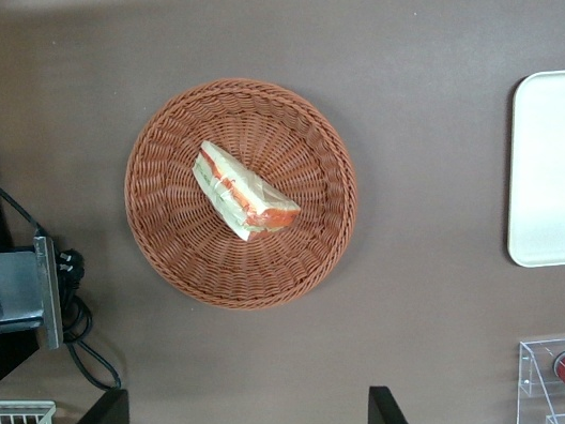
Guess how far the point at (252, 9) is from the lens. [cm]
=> That's 53.4 centimeters.
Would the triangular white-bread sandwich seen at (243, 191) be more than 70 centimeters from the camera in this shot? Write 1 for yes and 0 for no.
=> 0
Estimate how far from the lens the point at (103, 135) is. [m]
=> 0.575 meters or so.
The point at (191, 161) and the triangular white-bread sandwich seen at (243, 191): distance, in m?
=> Roughly 0.126 meters in a straight line.
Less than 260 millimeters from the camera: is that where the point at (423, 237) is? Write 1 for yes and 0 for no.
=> 0
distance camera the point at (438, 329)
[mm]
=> The depth is 601 millimeters.
